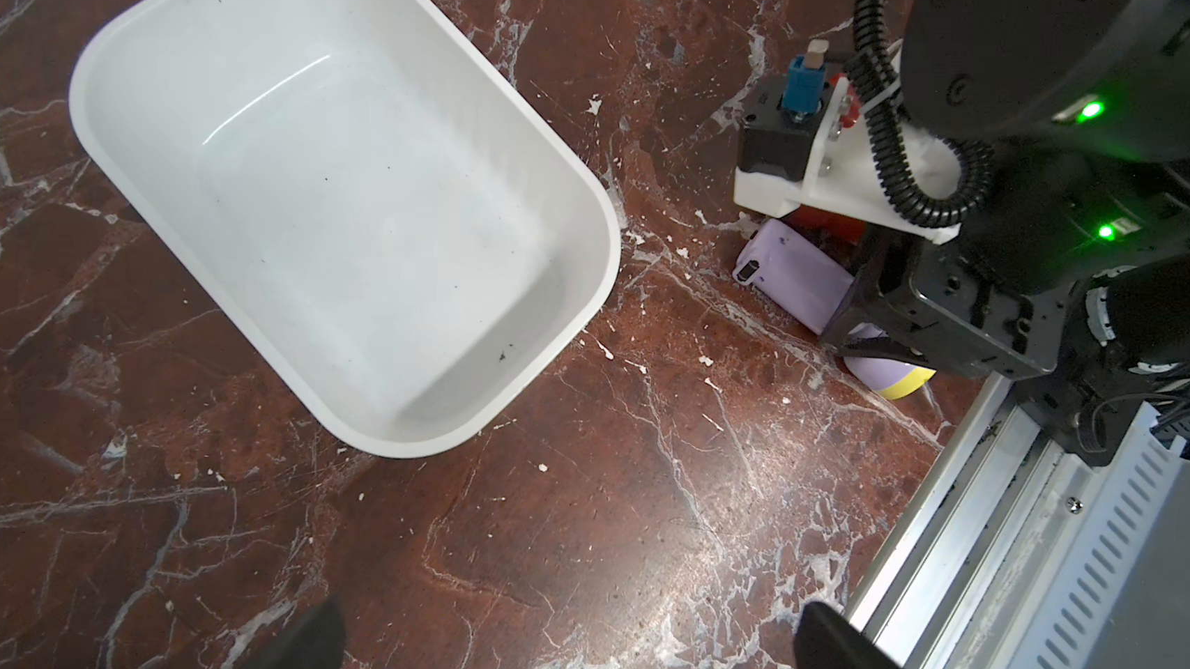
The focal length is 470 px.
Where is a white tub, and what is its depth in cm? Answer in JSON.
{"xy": [374, 204], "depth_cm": 28.0}
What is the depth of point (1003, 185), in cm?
17.1
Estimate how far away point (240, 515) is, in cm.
24.2
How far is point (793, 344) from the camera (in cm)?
30.1
